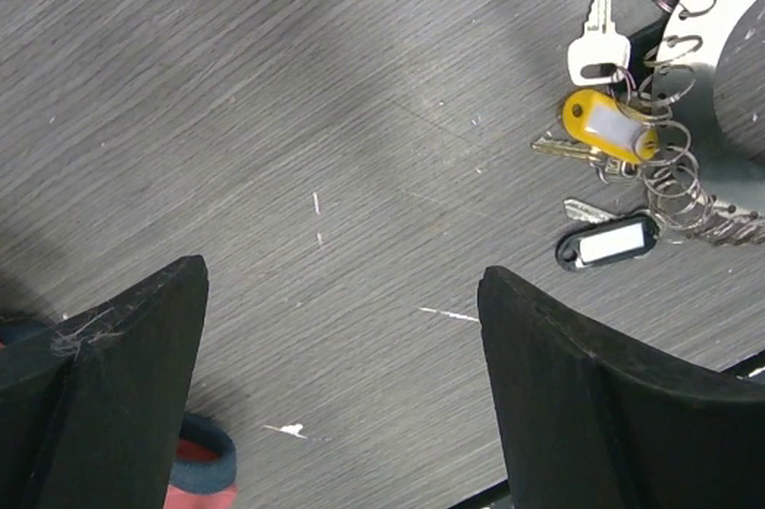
1. Were the plain silver key at (602, 49) moved across to the gripper's other side, would it appear left of the gripper in the image?
Yes.
2. Mirror this picture across its vertical midline: is the yellow-tagged key at (592, 118) now left or right of centre?
Left.
3. Turning the image 90 degrees counterclockwise, in which half would the yellow-tagged key at (592, 118) land, bottom or top?
Top.
4. Which is safer from a crop that removes the top part of the photo, the black-tagged key at (629, 238) or the yellow-tagged key at (592, 118)?
The black-tagged key.
